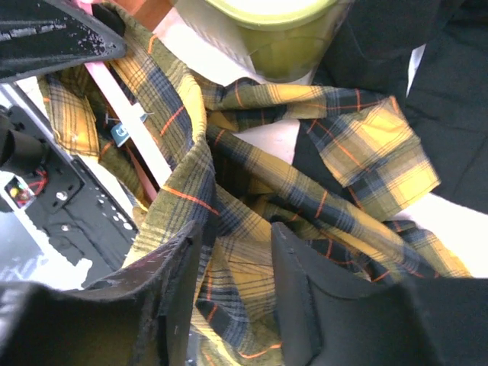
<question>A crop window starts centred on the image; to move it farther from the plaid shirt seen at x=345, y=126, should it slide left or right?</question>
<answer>left</answer>
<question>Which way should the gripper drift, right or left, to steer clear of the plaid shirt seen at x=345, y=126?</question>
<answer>left</answer>
